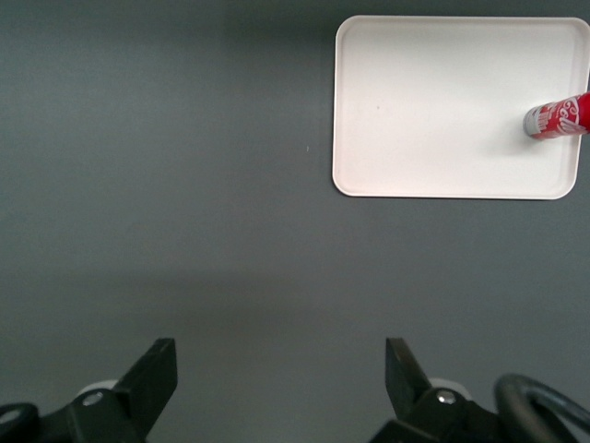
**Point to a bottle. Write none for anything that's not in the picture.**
<558, 118>

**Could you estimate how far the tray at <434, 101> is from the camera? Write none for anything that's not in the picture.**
0.546 metres

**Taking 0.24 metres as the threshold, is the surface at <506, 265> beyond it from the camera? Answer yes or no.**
Yes

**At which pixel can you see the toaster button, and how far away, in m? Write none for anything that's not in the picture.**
none

